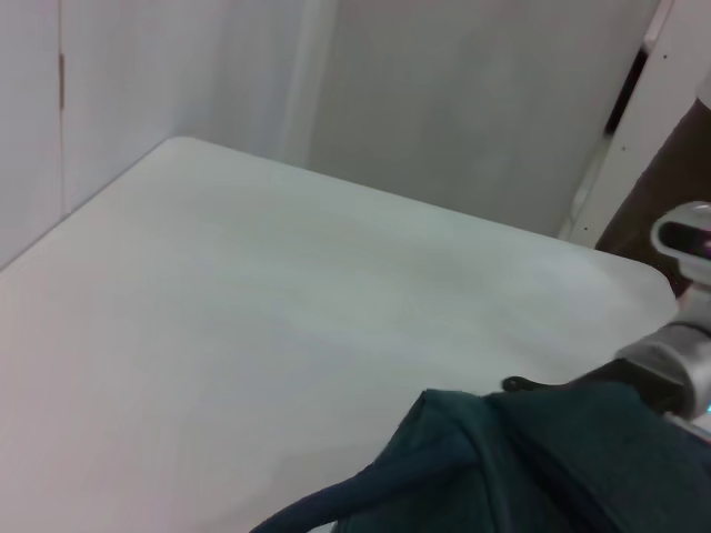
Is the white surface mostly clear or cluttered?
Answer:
Mostly clear
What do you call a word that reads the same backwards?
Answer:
A palindrome
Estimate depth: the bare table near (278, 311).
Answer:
around 22 in
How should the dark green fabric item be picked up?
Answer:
Gently pinch a raised fold
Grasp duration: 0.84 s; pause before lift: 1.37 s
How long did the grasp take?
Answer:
The grasp took 0.84 s.
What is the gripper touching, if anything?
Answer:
Apparently the dark green fabric
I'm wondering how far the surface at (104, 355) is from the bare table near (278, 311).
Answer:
around 6 in
